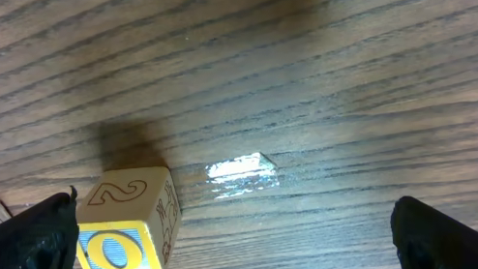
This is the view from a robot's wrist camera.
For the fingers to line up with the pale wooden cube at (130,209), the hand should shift 3.9cm to the left.
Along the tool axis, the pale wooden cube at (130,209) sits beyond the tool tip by 1.2cm.
